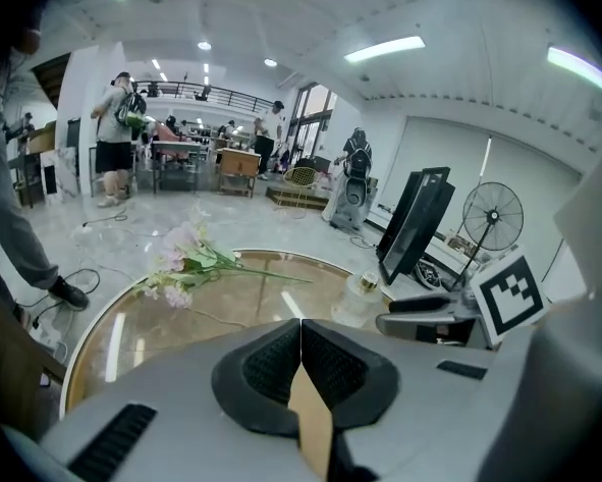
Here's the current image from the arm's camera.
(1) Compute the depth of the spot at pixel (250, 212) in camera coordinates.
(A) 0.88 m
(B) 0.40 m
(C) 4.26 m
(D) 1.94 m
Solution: D
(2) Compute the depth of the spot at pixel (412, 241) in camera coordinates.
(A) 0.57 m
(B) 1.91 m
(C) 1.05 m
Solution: C
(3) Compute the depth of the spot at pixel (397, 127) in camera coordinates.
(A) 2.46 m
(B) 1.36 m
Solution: A
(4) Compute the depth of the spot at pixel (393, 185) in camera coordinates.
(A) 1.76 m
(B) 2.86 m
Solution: B
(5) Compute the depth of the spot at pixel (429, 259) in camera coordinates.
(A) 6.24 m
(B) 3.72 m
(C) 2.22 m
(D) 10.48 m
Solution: C
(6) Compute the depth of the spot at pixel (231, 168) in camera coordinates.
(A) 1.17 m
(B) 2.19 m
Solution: B
